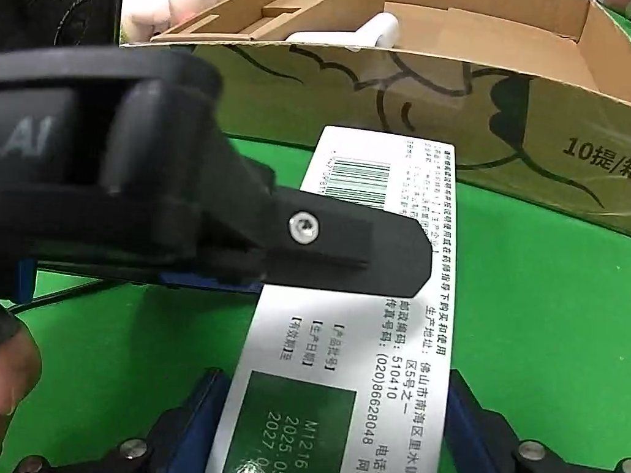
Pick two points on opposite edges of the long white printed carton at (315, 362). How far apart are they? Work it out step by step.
Real span ≈ 5.8 cm
Edges: (244, 347), (446, 390)
Apparent span = sqrt((446 - 244)^2 + (390 - 347)^2) = 207 px
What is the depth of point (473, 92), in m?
0.14
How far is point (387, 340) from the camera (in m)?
0.10
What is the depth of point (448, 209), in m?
0.13
